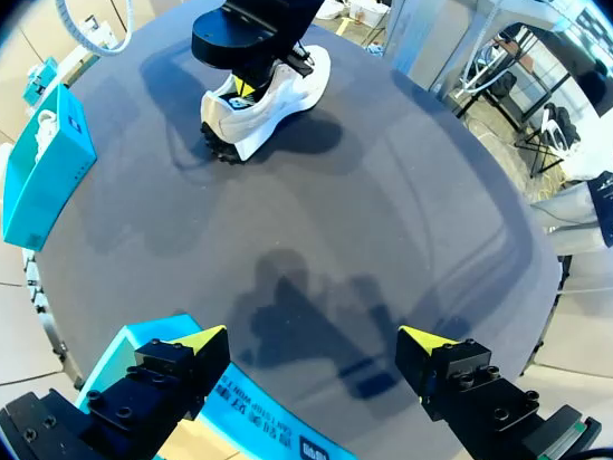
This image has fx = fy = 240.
How much distance lies between point <384, 324> and the shoe near <266, 95>, point to point?
A: 11 centimetres B: 20 centimetres C: 6 centimetres D: 36 centimetres
Answer: D
Give me the range from the camera to the shoe near <266, 95>.
A: 98 centimetres B: 43 centimetres C: 29 centimetres D: 65 centimetres
Answer: C
Please identify which of point <384, 324> and point <438, 385> is nearest the camera.
A: point <384, 324> B: point <438, 385>
Answer: B
